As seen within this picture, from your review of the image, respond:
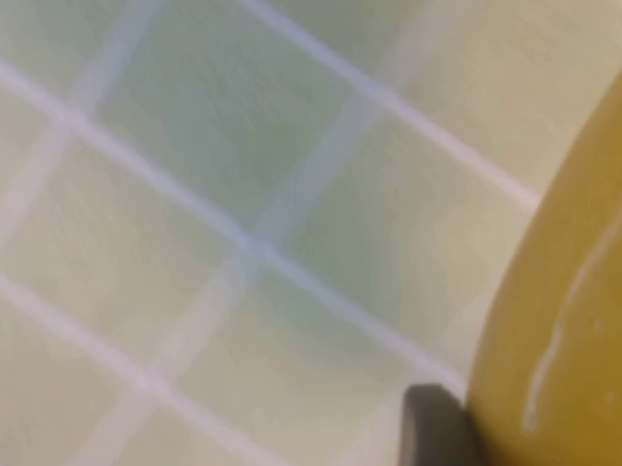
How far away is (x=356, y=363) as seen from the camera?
0.180 metres

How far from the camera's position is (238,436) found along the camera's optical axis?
18.3cm

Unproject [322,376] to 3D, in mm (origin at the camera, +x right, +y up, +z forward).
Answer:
(2, -30, 181)

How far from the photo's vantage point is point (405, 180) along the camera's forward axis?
6.87 inches

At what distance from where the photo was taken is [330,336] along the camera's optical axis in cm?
18.0

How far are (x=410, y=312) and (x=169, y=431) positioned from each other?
5.8cm

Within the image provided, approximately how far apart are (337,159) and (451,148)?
2.2cm

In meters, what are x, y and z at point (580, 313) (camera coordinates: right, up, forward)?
(0.030, -0.009, 0.098)

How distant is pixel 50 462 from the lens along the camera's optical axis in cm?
18.5

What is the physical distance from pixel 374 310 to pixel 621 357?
8.4 centimetres

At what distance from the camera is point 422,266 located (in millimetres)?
177

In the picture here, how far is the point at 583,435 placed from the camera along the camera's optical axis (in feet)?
0.322

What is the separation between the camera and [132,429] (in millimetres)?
184

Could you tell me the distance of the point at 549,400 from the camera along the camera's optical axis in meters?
0.099

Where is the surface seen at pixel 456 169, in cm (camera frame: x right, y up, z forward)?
(2.9, 1.3, 17.4)
